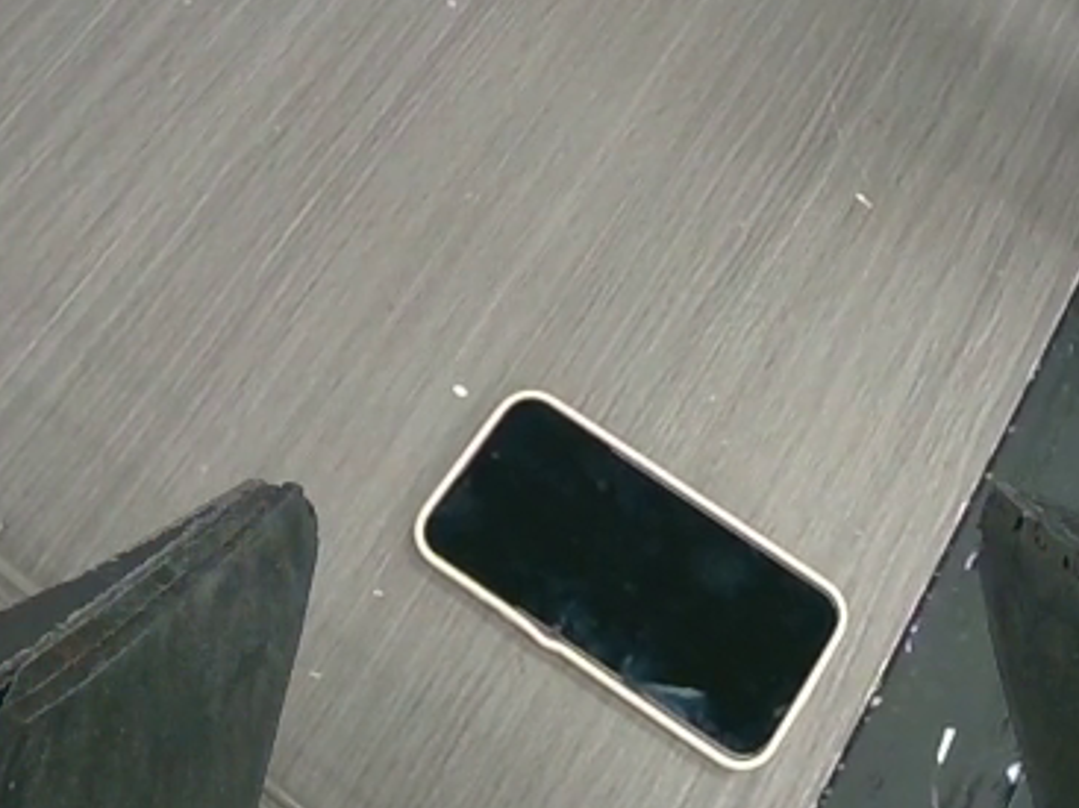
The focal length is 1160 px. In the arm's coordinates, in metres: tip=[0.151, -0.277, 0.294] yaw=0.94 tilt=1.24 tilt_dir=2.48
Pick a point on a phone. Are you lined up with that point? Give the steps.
Phone: at (598, 553)
Going straight down, the gripper lands at: (561, 698)
Error right in the image ≈ 0.011 m
Error up in the image ≈ 0.049 m
Image right, in the arm's axes = (cos(yaw), sin(yaw)) = (cos(0.94), sin(0.94)) = (0.590, 0.808)
Image up, in the arm's axes = (-sin(yaw), cos(yaw)) = (-0.808, 0.590)
Move = error right × image right + error up × image up = 0.011 × (0.590, 0.808) + 0.049 × (-0.808, 0.590) = (-0.033, 0.038) m
Target = tip + move = (0.151, -0.277) + (-0.033, 0.038) = (0.118, -0.239) m
Distance to move = √((-0.033)² + 0.038²) = 0.050 m
Lined up (within 0.02 m)? 0.050 ≥ 0.02, so no
